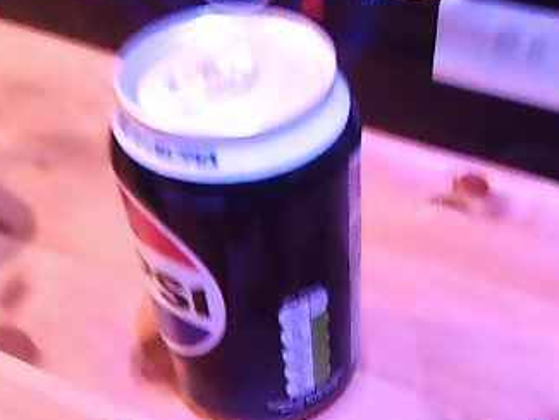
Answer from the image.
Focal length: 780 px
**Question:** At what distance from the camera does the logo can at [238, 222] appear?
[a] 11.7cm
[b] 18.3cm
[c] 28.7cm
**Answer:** [b]

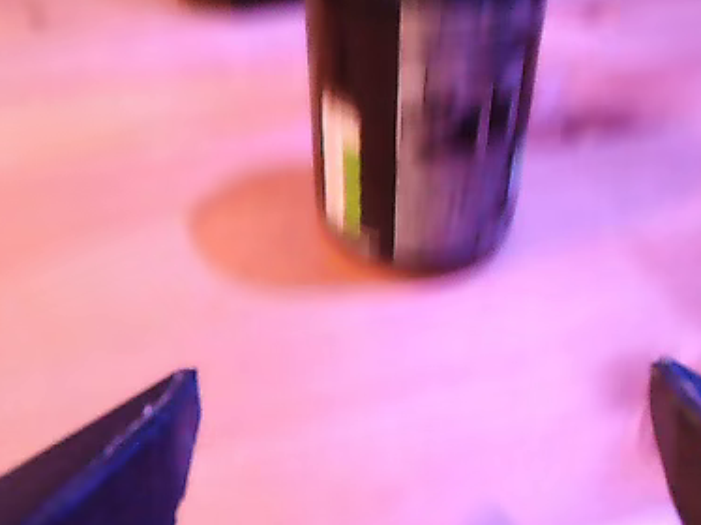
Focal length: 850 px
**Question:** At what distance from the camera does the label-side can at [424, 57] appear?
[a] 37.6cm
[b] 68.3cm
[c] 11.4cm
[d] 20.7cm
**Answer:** [d]

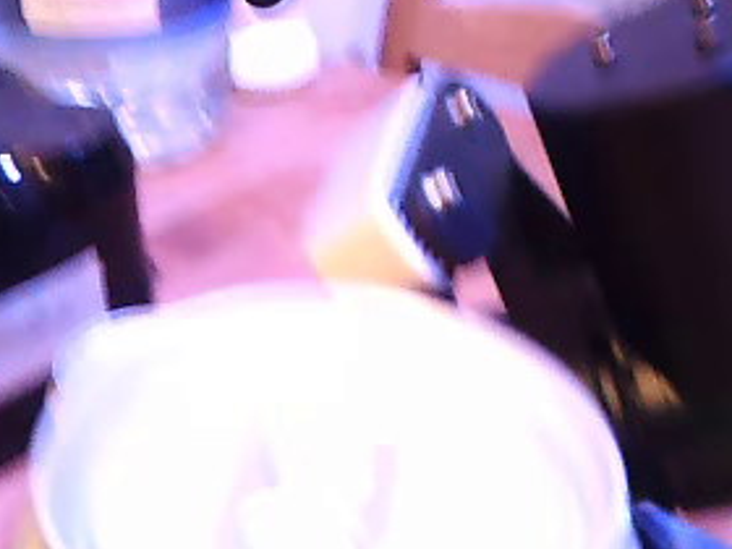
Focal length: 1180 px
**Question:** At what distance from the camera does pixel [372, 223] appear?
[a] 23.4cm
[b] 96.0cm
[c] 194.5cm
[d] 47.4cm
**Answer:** [a]

